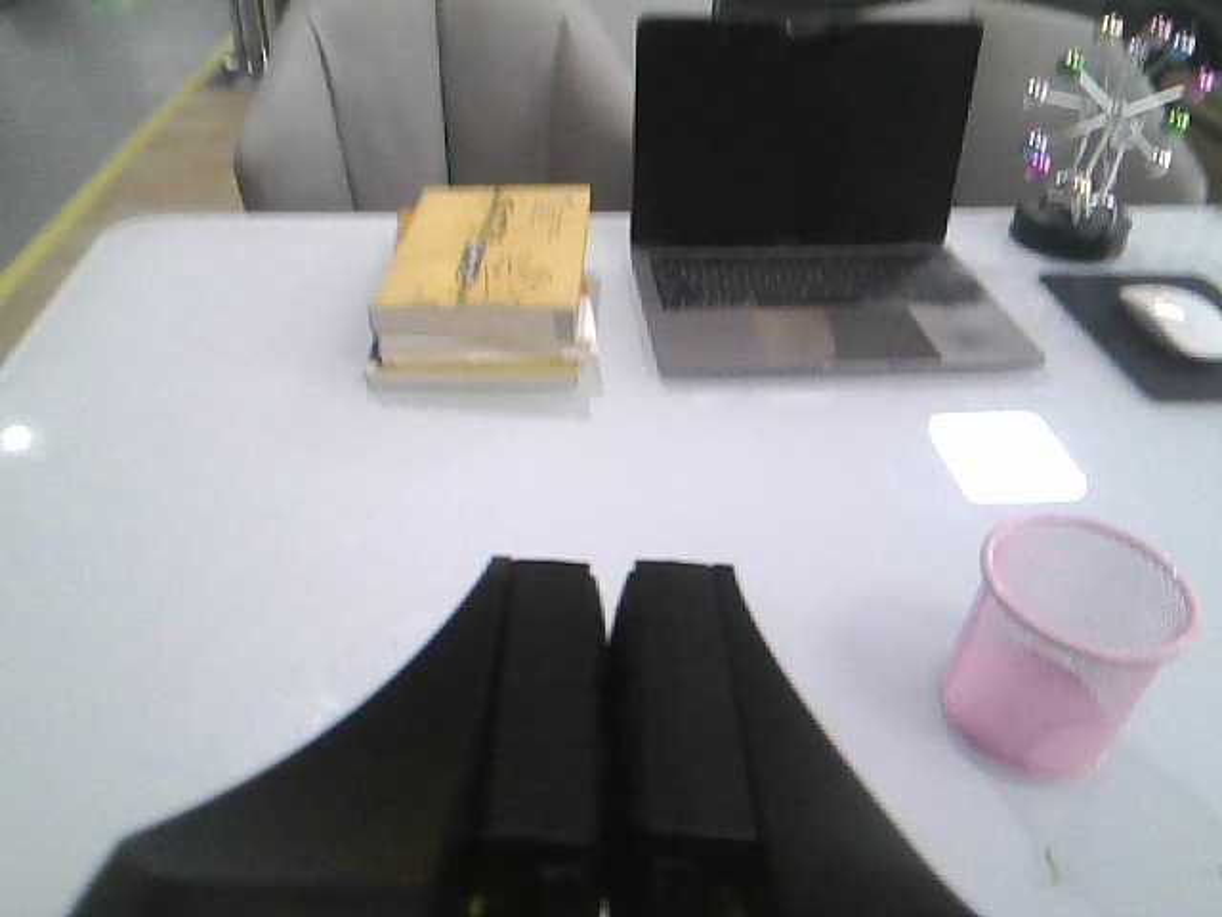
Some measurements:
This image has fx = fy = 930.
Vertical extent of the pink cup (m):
0.100
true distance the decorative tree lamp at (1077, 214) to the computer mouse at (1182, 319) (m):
0.177
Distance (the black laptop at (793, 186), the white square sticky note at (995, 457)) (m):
0.326
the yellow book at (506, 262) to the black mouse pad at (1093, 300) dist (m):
0.509
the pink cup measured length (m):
0.121
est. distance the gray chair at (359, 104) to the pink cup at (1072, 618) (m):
0.938
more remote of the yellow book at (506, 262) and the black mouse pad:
black mouse pad
